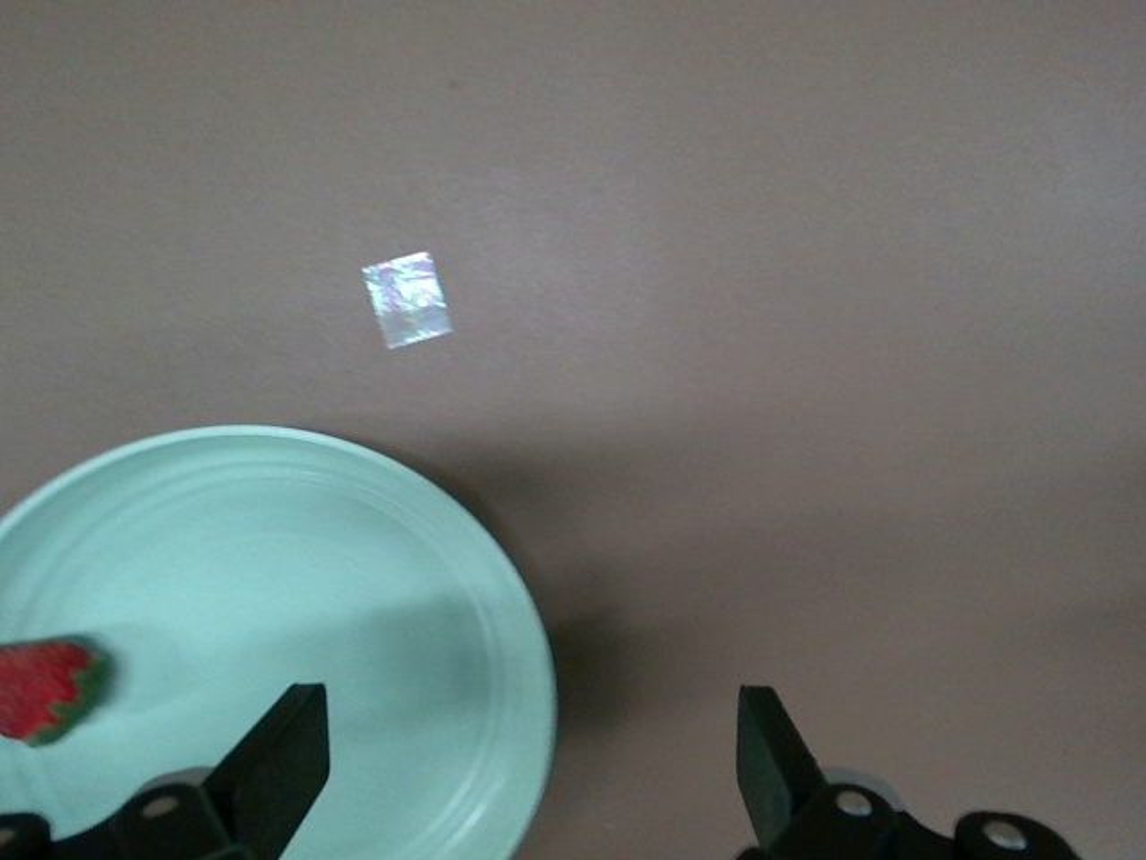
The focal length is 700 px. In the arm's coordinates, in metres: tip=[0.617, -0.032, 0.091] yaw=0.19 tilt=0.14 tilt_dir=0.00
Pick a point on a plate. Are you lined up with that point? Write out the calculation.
Plate: pixel (271, 574)
Spot straight below the gripper: (518, 595)
Gap right in the picture ≈ -0.086 m
Gap up in the picture ≈ 0.006 m
Picture right, in the arm's axes = (cos(yaw), sin(yaw)) = (cos(0.19), sin(0.19)) = (0.982, 0.189)
Picture up, in the arm's axes = (-sin(yaw), cos(yaw)) = (-0.189, 0.982)
Move = gap right × picture right + gap up × picture up = -0.086 × (0.982, 0.189) + 0.006 × (-0.189, 0.982) = (-0.086, -0.010) m
Goal = tip + move = (0.617, -0.032) + (-0.086, -0.010) = (0.531, -0.042) m
Distance to move = √((-0.086)² + (-0.010)²) = 0.087 m
Lined up (within 0.02 m)? 0.087 ≥ 0.02, so no
